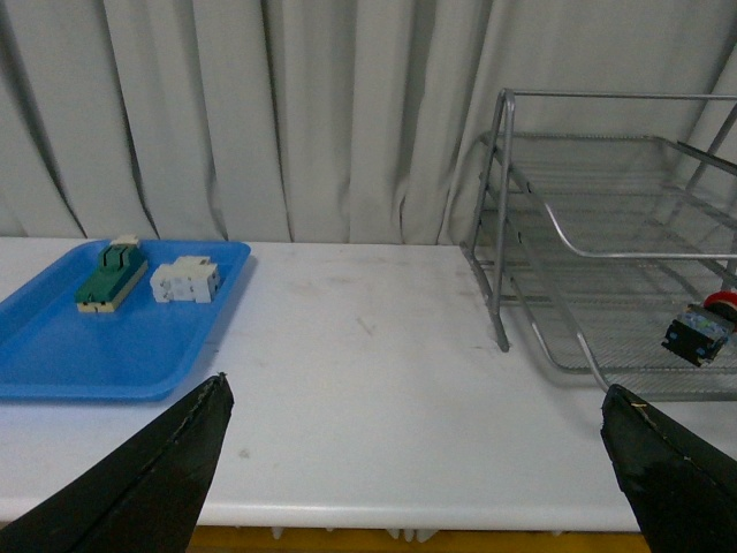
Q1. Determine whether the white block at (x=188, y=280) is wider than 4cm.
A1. yes

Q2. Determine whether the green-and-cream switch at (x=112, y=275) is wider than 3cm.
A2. yes

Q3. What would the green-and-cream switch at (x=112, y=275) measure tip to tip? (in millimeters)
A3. That's around 118mm.

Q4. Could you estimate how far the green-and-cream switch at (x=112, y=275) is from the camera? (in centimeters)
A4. 59.1cm.

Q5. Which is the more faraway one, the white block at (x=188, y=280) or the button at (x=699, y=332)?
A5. That would be the white block.

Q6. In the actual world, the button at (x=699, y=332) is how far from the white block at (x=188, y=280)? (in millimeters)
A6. roughly 536mm

